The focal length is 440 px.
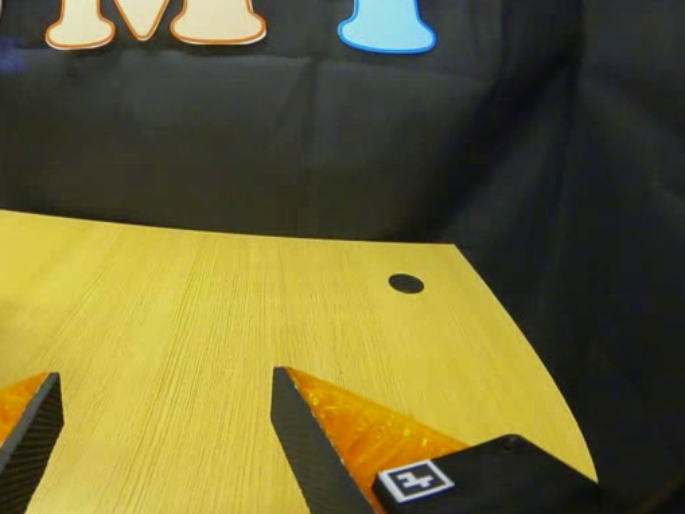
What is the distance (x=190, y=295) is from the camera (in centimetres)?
51.9

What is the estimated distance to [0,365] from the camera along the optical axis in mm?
320

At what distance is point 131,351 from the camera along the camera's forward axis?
40.2 cm

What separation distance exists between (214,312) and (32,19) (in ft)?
1.884

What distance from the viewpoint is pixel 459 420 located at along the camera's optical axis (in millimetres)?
412

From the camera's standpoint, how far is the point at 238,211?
698 millimetres

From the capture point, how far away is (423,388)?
451mm

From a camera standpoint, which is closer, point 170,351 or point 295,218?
point 170,351

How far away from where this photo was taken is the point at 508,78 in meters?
0.676

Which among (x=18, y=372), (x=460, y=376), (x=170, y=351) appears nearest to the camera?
(x=18, y=372)

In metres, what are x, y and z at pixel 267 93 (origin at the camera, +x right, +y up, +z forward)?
(-0.097, 0.270, 0.604)

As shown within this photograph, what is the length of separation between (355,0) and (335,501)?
669 mm

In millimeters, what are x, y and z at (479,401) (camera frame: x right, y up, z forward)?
(162, -171, 442)

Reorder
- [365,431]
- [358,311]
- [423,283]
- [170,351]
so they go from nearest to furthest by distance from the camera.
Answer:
1. [365,431]
2. [170,351]
3. [358,311]
4. [423,283]

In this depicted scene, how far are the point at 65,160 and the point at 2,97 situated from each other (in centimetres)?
17.0

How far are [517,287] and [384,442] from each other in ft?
2.959

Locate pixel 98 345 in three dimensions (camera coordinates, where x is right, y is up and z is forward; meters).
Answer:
(-0.239, -0.108, 0.395)

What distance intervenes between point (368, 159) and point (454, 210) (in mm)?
205

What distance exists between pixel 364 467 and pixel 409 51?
2.166 ft

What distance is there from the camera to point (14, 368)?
32.3cm

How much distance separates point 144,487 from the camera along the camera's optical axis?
0.268 metres

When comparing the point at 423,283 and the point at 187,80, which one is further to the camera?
the point at 423,283

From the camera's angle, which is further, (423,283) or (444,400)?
(423,283)
